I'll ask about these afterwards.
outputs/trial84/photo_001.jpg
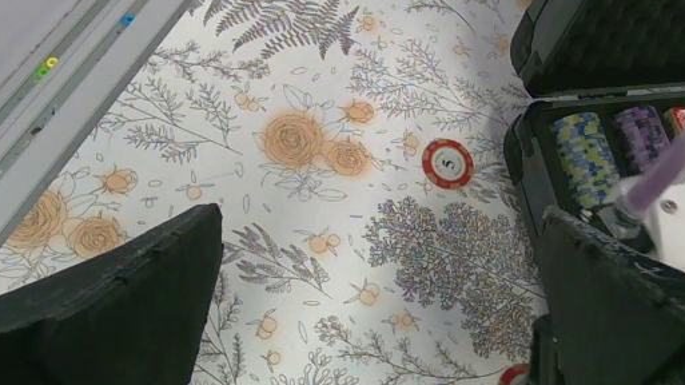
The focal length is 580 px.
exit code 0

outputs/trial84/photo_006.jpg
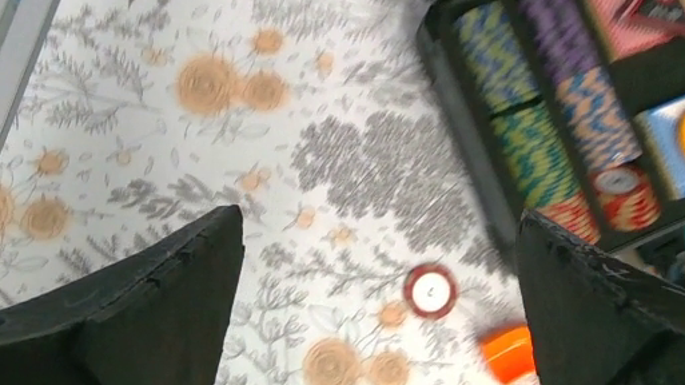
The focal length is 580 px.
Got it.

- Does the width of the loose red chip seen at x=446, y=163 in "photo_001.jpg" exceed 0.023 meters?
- Yes.
